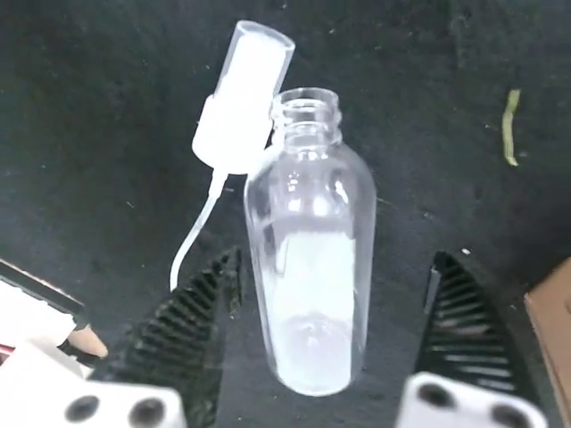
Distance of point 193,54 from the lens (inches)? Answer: ~5.2in
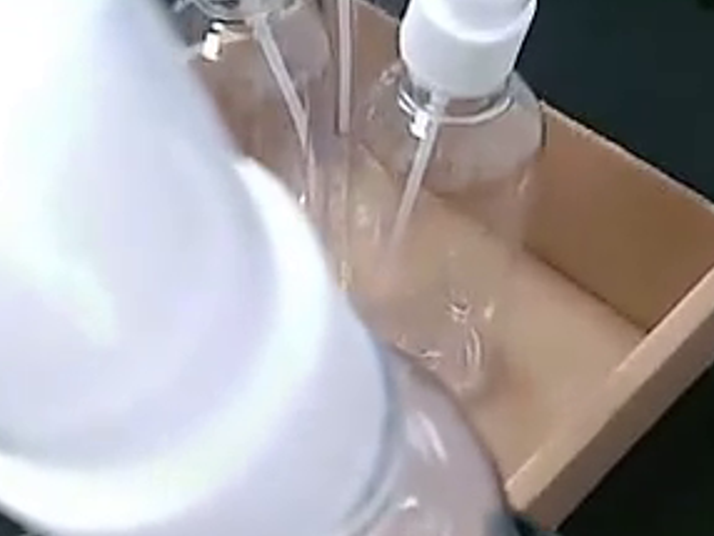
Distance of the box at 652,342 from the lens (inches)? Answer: ~9.2in
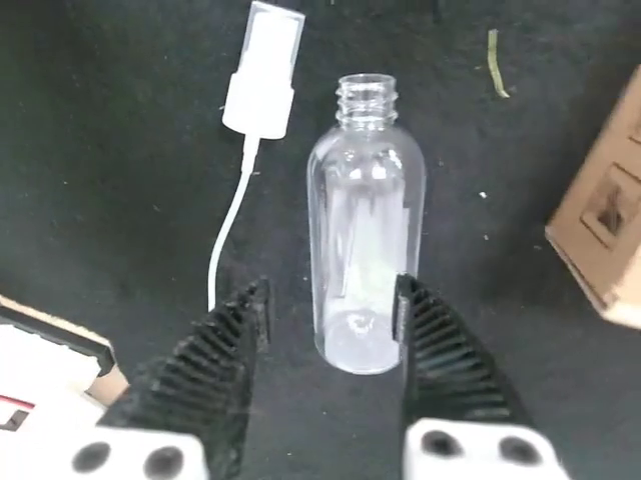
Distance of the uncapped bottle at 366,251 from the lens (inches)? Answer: ~6.5in
